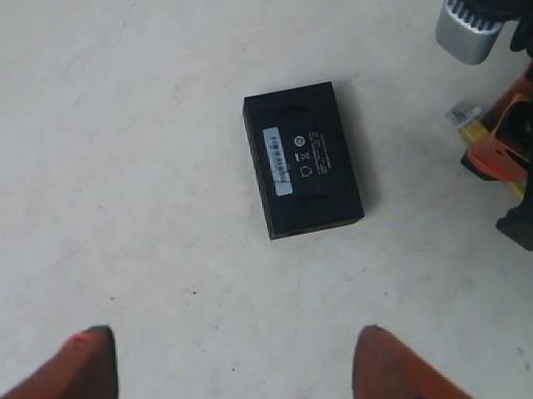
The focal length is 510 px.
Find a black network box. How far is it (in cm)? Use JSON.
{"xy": [307, 181], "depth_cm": 28.8}
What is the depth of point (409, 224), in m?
0.31
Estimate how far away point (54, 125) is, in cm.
31.3
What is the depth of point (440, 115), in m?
0.32
